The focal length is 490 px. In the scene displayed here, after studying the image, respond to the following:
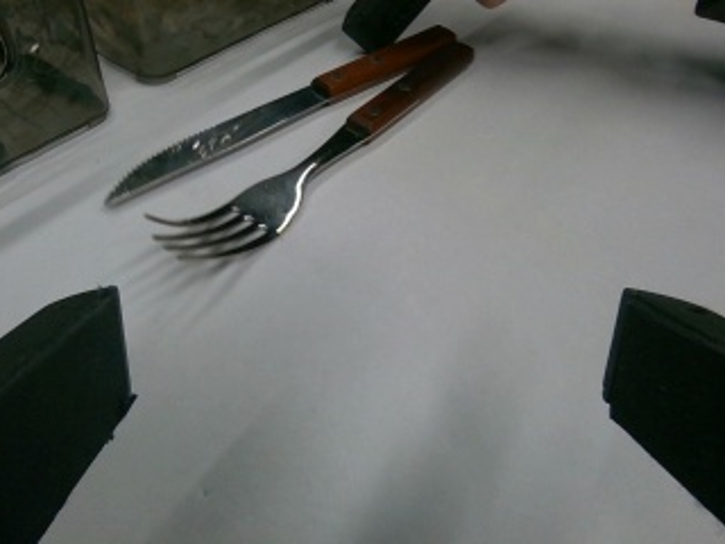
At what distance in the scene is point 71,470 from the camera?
2.55 inches

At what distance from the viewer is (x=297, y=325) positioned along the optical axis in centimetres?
15.1

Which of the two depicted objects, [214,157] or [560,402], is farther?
[214,157]

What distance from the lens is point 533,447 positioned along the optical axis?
0.140 metres

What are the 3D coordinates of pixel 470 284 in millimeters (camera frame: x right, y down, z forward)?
(37, 4, 173)

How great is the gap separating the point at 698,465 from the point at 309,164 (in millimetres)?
155

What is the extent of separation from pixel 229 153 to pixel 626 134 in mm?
192

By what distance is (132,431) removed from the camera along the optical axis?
0.122 meters

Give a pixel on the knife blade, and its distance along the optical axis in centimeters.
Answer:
(216, 141), 19.6 centimeters

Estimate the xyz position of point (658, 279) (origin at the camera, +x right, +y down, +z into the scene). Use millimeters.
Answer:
(109, 3, 190)

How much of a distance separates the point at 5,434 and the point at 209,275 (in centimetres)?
10.7

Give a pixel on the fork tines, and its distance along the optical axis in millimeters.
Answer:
[205, 232], 168 millimeters

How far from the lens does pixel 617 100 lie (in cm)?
27.2

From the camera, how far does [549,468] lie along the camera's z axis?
0.137 meters

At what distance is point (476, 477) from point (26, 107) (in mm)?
189

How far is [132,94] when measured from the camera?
209 mm

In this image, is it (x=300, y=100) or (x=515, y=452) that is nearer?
(x=515, y=452)

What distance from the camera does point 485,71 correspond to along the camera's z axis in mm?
271

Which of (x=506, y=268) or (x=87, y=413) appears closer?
(x=87, y=413)
